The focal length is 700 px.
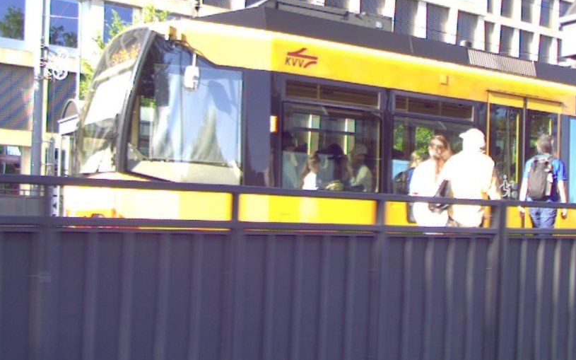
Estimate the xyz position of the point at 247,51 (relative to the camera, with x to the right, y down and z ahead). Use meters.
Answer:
(-0.47, -1.39, 7.97)

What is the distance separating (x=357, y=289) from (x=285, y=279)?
37cm

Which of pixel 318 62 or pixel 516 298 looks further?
pixel 318 62

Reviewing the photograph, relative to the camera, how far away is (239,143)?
312 inches

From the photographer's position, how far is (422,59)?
9451mm

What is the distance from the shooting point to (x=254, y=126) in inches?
313

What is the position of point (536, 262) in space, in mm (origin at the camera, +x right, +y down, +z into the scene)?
(1248, 403, 3512)

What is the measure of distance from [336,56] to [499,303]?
5644 mm

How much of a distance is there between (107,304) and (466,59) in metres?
8.61

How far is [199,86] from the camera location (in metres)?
7.84

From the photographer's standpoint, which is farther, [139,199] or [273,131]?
[273,131]

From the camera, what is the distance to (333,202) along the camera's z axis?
8.54 m

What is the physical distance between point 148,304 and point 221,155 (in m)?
5.64

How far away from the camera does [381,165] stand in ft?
29.1

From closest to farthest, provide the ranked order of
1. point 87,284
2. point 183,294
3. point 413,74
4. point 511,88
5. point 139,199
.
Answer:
point 87,284
point 183,294
point 139,199
point 413,74
point 511,88

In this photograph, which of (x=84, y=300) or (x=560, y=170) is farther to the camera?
(x=560, y=170)

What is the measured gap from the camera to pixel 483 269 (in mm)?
3322

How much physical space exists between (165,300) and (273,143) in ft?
18.6

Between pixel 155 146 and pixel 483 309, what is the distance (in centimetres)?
503

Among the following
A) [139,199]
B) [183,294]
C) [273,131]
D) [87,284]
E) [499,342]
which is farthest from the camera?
[273,131]

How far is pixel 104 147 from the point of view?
25.7ft

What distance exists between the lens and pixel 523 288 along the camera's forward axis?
11.4 feet

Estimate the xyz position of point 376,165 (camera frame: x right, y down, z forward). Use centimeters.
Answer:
(112, -18, 889)
